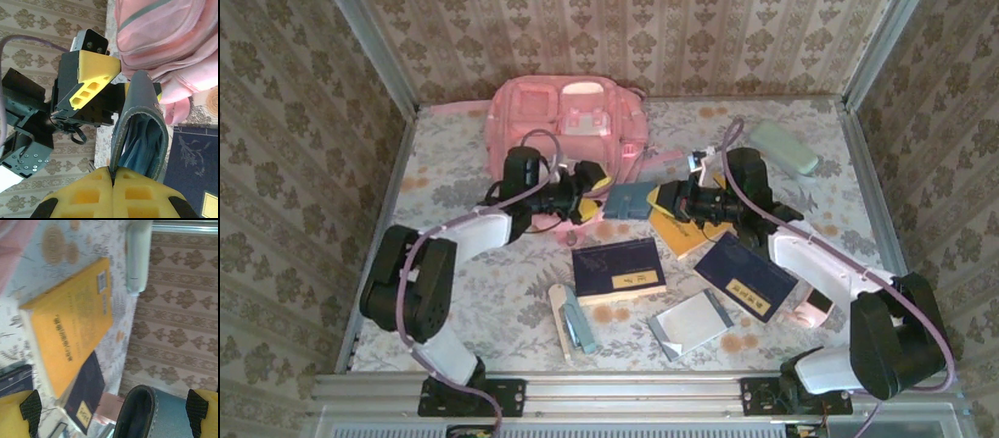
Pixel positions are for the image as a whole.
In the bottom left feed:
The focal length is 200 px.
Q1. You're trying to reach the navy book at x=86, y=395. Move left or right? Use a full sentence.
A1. Relative to the end effector, the navy book at x=86, y=395 falls on the left.

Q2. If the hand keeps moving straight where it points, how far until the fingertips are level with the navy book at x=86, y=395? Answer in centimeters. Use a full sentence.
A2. Along where the gripper points, the separation between its tips and the navy book at x=86, y=395 is 23.3 cm.

